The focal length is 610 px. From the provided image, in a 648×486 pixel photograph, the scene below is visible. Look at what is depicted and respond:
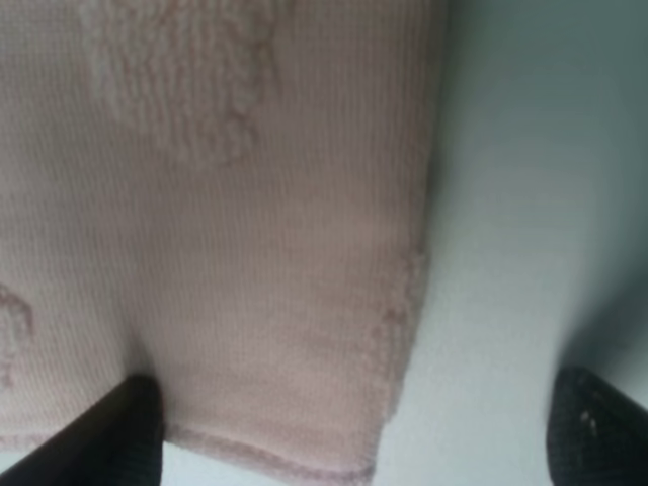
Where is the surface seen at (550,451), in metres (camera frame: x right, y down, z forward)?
(0.040, 0.037, 0.110)

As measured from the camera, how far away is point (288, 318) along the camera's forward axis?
4.14 inches

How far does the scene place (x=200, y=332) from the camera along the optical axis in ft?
0.353

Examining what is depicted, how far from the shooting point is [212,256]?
0.331 ft

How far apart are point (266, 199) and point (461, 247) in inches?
1.27

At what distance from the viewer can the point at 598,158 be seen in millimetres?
93

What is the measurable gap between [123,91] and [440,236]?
5.3 centimetres

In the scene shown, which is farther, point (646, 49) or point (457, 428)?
point (457, 428)

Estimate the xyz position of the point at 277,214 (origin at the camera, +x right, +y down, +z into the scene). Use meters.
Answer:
(-0.007, -0.004, 0.097)

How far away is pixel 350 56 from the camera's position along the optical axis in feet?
0.279

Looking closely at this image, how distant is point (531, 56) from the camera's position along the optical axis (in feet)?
0.285

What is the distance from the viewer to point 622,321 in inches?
4.13

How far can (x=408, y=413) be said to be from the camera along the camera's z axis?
11.5 cm

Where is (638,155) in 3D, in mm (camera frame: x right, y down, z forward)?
(47, -13, 93)

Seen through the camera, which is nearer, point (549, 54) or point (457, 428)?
point (549, 54)

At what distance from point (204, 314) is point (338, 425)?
33 mm

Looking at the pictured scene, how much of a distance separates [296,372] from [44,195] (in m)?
0.051

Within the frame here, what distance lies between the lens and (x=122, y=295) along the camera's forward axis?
0.105 metres

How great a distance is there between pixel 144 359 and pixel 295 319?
0.029 meters

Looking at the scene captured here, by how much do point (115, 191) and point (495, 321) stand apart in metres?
0.066
